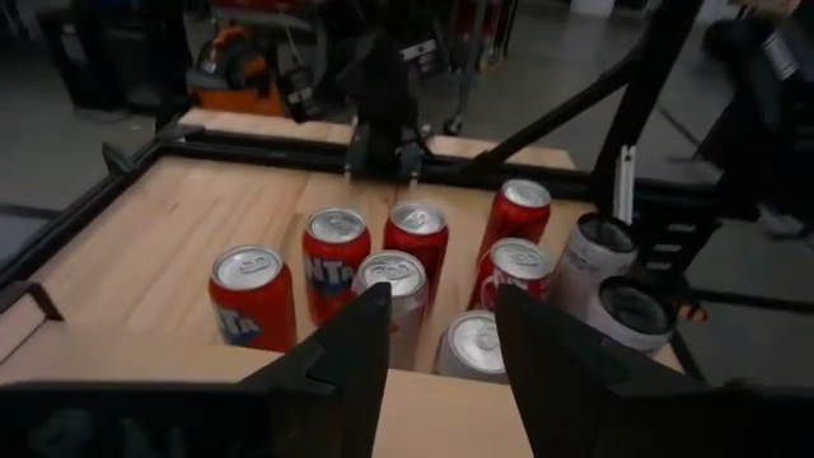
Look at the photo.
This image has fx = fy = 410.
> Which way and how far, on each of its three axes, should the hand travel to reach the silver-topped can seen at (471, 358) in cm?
3 centimeters right, 13 centimeters down and 14 centimeters forward in the hand's frame.
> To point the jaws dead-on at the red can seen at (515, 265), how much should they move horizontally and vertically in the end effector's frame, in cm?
To line the gripper up with the red can seen at (515, 265) in its own frame, it should move 8 centimeters right and 9 centimeters down.
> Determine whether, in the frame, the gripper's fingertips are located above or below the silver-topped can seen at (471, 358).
The gripper's fingertips appear above the silver-topped can seen at (471, 358) in the frame.
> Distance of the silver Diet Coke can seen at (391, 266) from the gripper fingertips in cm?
Approximately 24 centimeters.
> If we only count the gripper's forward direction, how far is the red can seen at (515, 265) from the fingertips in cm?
23 centimeters forward.
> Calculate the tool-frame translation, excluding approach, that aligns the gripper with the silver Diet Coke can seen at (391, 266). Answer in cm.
The alignment correction needed for the silver Diet Coke can seen at (391, 266) in the gripper's own frame is 3 centimeters left and 9 centimeters down.
